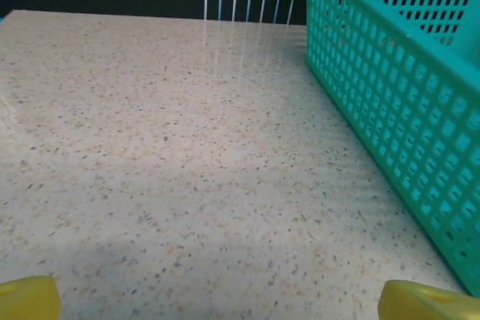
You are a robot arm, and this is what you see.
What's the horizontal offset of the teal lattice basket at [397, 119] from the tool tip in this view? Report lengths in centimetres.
11.2 right
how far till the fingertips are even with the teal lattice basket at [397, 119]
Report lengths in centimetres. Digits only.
13.1
